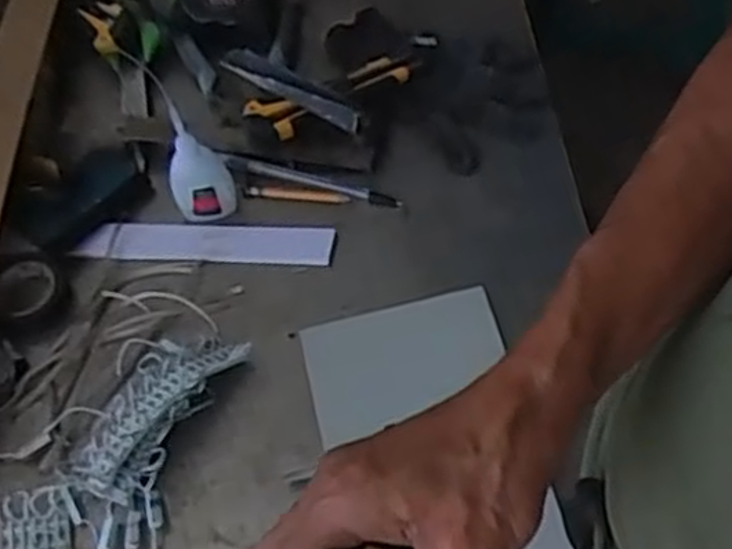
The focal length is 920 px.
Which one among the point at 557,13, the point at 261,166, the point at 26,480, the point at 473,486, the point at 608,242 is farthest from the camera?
the point at 557,13

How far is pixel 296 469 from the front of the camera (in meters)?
0.60

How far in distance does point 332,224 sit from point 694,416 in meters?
0.42

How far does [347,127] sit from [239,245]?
123 millimetres

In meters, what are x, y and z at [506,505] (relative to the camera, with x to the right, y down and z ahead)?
(0.049, 0.081, 0.318)

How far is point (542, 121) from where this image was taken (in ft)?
2.50

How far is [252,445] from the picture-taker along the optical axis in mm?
625

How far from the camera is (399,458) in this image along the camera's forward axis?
32.5 cm

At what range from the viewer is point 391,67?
76.3 cm

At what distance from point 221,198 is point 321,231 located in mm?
81

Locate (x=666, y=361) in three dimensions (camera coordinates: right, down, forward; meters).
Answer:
(0.125, 0.036, 0.374)

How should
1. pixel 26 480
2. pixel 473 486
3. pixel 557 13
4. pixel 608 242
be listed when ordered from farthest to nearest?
pixel 557 13, pixel 26 480, pixel 608 242, pixel 473 486

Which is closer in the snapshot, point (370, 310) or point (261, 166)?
point (370, 310)

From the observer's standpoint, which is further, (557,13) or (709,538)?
(557,13)

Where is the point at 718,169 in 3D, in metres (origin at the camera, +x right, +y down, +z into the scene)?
(0.145, -0.043, 0.369)

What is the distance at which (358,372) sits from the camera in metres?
0.66

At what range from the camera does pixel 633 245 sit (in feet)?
1.19

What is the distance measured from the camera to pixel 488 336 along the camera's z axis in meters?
0.67

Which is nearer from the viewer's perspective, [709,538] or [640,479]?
[709,538]

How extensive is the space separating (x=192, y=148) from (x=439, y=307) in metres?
0.21

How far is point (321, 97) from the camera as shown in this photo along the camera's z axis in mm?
723

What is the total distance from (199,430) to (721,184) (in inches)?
15.89

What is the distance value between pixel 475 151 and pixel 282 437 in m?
0.28
